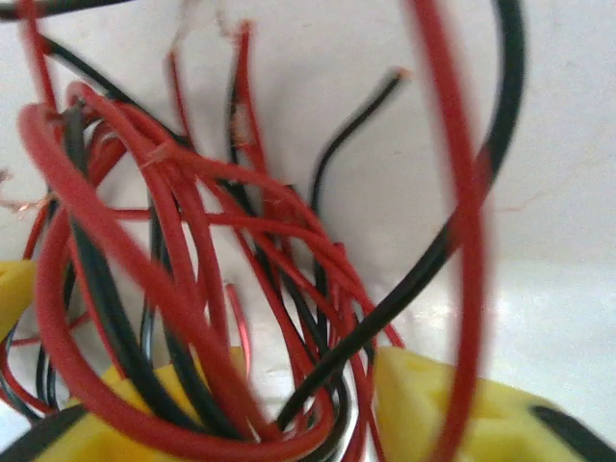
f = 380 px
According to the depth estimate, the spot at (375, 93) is 10.2 cm from the camera.
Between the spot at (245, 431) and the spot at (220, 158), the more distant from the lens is the spot at (220, 158).
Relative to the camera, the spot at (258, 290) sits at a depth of 13.2 cm.
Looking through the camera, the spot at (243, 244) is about 12.2 cm away.
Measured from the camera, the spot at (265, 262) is 12.0 cm away.
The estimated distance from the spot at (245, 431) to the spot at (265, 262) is 5.9 cm.
